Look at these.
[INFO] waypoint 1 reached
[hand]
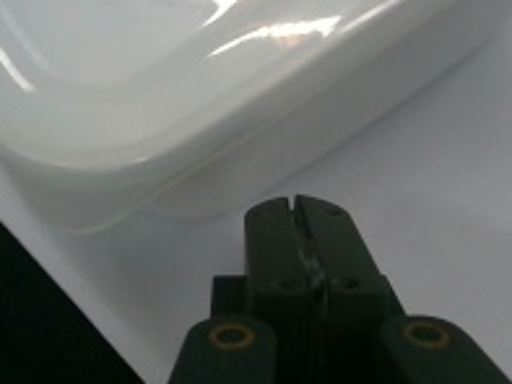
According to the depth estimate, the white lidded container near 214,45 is 161 mm from the camera.
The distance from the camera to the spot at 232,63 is 155 mm.
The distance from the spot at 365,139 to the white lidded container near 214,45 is 50 mm.
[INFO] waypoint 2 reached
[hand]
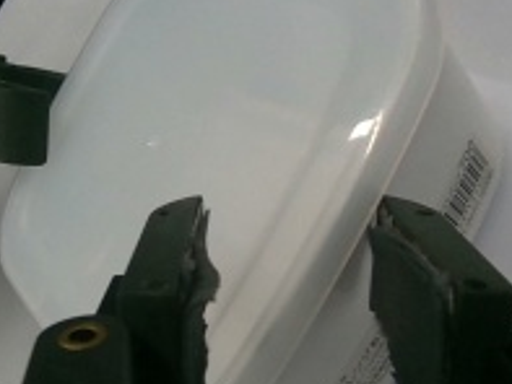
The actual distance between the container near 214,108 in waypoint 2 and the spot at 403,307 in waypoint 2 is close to 75 mm.
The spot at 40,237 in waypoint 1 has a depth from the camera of 160 mm.
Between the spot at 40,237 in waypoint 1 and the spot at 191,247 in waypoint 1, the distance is 45 mm.
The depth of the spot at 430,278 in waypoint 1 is 139 mm.
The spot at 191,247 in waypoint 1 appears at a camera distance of 152 mm.
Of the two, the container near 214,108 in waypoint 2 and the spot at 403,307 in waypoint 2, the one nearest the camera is the spot at 403,307 in waypoint 2.
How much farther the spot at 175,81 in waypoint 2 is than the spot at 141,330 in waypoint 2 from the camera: 80 mm.
